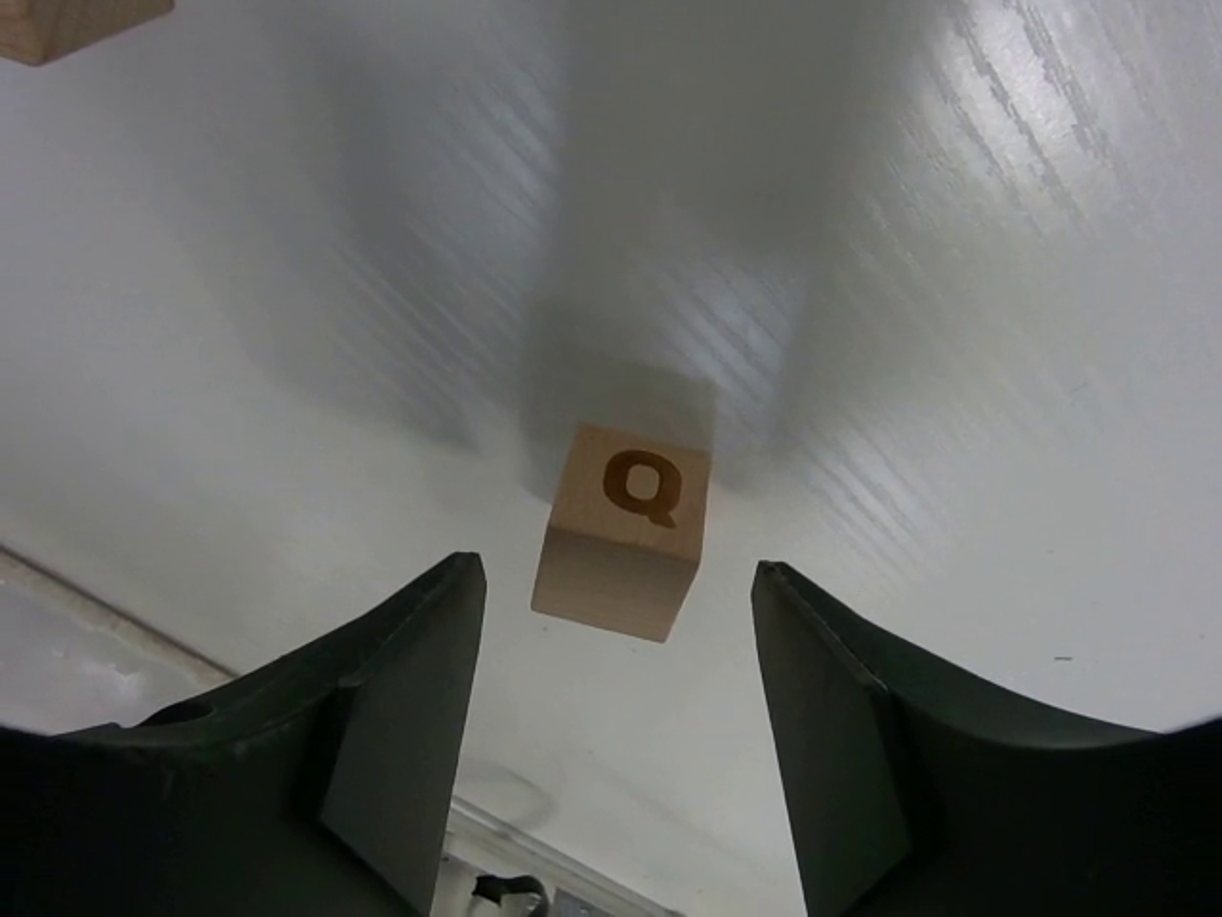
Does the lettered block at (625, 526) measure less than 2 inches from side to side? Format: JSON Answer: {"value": true}
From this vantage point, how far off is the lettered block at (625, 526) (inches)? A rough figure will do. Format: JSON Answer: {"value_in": 6}
